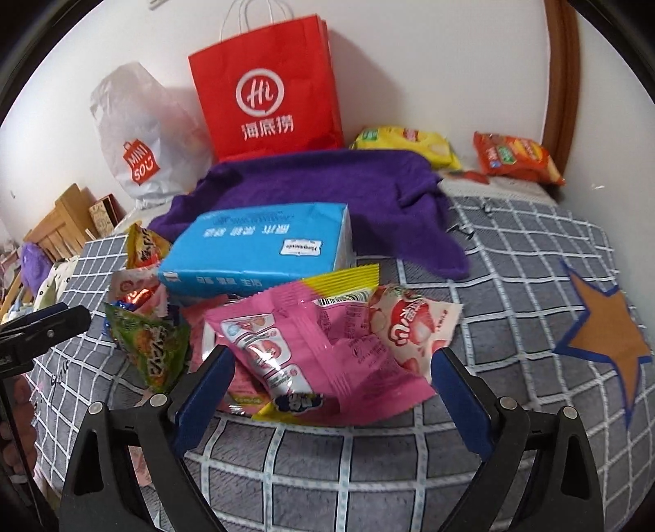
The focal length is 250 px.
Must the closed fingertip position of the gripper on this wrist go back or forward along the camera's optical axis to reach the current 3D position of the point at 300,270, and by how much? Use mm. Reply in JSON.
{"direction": "forward", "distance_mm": 26}

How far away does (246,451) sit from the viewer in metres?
0.121

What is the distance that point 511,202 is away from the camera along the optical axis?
0.270 meters

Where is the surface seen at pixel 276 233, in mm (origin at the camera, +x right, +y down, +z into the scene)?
(-41, -32, 178)

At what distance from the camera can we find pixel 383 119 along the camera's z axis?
0.414 metres

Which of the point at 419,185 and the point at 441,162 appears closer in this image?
the point at 419,185

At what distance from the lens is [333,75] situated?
1.054 ft

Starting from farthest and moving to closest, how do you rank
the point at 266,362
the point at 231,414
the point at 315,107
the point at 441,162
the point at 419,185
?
the point at 441,162
the point at 315,107
the point at 419,185
the point at 231,414
the point at 266,362

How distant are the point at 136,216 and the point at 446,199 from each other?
0.582 meters

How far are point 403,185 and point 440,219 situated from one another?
0.099 meters

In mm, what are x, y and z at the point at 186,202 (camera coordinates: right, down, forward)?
(-211, -110, 312)

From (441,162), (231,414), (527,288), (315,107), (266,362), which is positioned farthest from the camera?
(441,162)

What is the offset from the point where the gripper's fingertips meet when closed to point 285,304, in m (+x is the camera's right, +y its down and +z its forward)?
(-0.027, -0.022, 0.007)

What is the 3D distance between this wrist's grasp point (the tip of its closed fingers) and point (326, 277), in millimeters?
42

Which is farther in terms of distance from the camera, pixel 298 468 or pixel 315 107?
pixel 315 107

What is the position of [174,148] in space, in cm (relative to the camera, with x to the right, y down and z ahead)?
(-29.1, -23.9, 35.2)

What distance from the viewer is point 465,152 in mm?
428

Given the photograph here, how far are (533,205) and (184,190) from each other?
60.9cm

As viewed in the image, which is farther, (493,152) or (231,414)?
(493,152)

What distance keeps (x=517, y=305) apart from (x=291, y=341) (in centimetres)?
18.5

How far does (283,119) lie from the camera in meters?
0.343

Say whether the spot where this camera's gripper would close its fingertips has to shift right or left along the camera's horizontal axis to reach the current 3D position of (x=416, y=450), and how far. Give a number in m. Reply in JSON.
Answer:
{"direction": "right", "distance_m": 0.047}

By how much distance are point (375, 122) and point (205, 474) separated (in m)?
0.555

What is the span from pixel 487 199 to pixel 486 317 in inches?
7.50

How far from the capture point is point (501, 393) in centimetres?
12.9

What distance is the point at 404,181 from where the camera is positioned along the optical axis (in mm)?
312

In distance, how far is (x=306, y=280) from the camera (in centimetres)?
14.7
